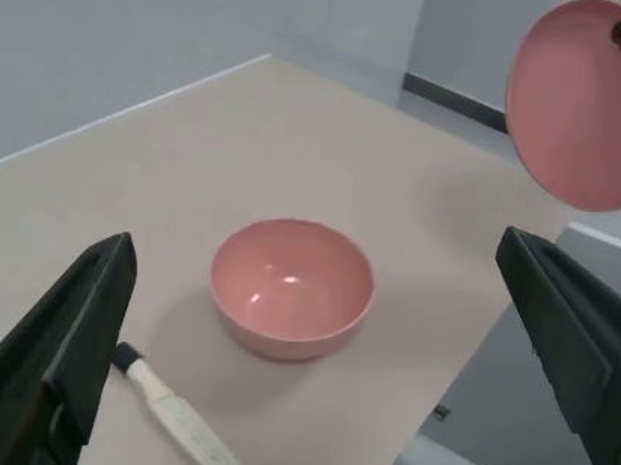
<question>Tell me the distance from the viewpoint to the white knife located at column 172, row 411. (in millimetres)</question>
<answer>393 millimetres</answer>
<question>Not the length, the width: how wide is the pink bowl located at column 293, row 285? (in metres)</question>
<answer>0.148 metres</answer>
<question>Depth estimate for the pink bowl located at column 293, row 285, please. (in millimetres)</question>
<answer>499 millimetres</answer>
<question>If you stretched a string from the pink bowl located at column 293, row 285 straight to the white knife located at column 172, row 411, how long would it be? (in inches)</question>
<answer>6.9 inches</answer>
